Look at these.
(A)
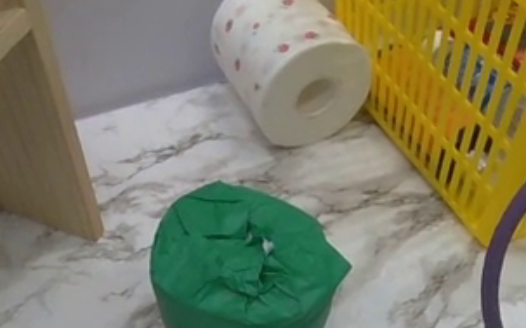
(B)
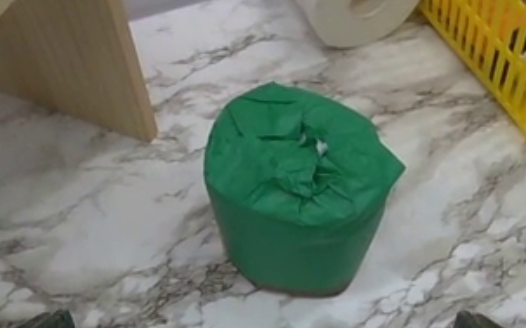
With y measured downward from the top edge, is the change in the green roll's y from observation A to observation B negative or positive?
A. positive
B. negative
B
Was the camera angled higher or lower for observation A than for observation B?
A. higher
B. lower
A
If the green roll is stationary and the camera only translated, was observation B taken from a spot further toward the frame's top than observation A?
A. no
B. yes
A
